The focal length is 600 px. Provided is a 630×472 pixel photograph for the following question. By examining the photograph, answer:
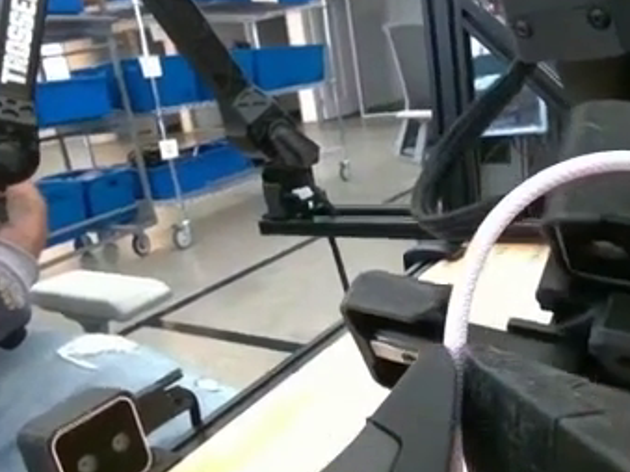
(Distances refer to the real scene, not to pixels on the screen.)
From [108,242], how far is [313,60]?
5.444ft

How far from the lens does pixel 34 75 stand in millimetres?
596

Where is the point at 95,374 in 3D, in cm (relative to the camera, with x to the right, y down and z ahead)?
(-20.8, 13.4, 60.2)

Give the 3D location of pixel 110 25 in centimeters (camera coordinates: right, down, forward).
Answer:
(-105.6, -110.3, 335.9)

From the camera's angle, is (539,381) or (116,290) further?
(116,290)

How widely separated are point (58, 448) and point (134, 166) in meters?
3.296

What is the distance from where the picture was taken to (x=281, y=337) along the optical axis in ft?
7.222

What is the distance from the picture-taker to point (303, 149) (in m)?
0.727

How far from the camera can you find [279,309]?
8.098 ft

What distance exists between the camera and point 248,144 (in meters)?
0.730

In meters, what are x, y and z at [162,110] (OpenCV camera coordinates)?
(-0.795, -0.663, 3.359)

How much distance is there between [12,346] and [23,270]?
0.260ft

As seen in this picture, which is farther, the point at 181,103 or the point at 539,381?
the point at 181,103

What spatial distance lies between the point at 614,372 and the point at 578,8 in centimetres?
10.5

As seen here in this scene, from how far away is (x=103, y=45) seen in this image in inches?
133.54

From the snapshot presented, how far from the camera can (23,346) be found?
660 millimetres

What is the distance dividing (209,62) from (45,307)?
1.403 ft

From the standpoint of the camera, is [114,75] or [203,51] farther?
[114,75]

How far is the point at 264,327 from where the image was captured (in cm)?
229.7

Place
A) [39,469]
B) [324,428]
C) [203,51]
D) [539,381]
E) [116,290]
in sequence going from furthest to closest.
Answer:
[116,290] > [203,51] > [324,428] > [39,469] > [539,381]

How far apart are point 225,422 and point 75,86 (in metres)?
3.122

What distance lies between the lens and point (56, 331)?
0.694m

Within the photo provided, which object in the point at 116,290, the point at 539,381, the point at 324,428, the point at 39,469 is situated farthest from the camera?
the point at 116,290
